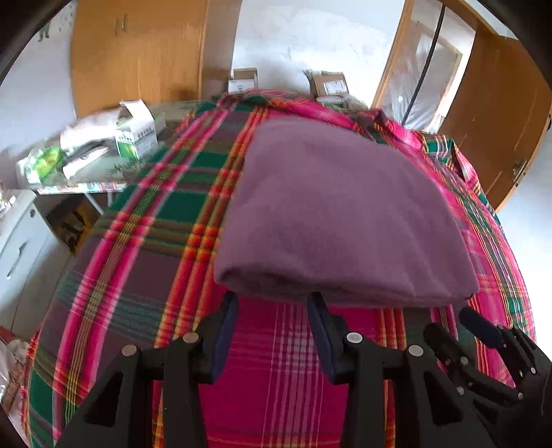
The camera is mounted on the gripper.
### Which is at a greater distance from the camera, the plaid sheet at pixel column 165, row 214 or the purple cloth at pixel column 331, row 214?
the plaid sheet

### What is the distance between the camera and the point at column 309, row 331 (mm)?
approx. 123 mm

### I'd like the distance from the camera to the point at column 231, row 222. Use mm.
approx. 115 mm

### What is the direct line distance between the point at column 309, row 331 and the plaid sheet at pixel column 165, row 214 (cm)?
approx. 14.1 cm

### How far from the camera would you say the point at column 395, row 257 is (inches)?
approx. 4.8 in

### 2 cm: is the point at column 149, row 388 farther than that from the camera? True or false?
true

